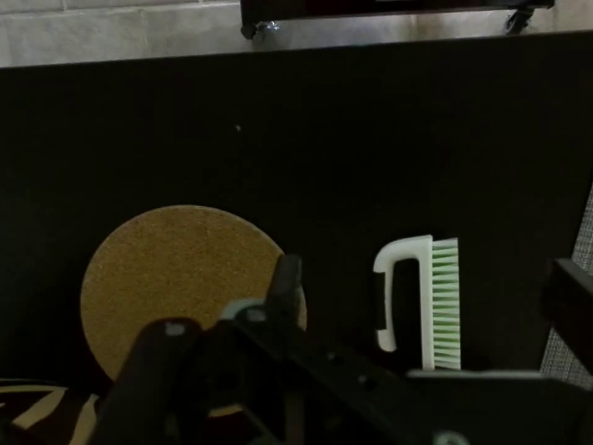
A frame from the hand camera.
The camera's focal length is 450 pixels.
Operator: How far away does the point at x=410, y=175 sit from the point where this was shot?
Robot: 0.34 meters.
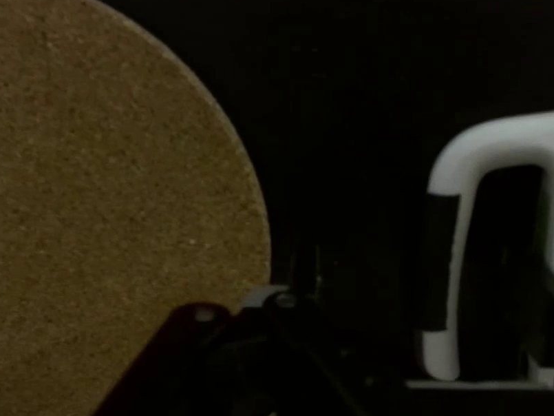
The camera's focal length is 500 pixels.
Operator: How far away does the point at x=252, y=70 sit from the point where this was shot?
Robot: 0.17 meters.
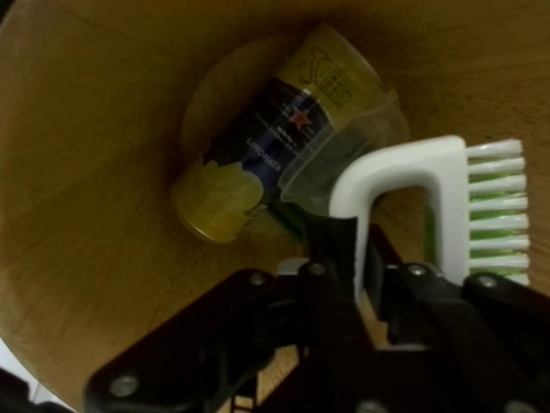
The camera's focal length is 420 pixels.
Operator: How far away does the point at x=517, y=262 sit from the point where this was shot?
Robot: 0.16 meters.
